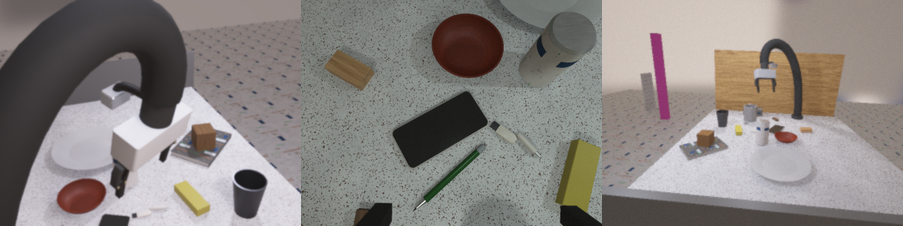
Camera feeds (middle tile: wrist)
> Quick one: the plug seen at (x=528, y=144) or the can seen at (x=557, y=48), which is farther out from the camera?
1) the can
2) the plug
2)
> distance from the plug seen at (x=528, y=144) to the bowl seen at (x=467, y=46)?
1) 8.1 inches
2) 4.6 inches
1)
> depth of pixel (x=537, y=217)
1) 29.0 inches
2) 13.6 inches
3) 61.9 inches
4) 132.0 inches
2)
> As seen in the photo, which lies farther from the camera: the pen seen at (x=451, y=175) or the bowl seen at (x=467, y=46)?
1) the bowl
2) the pen
1)
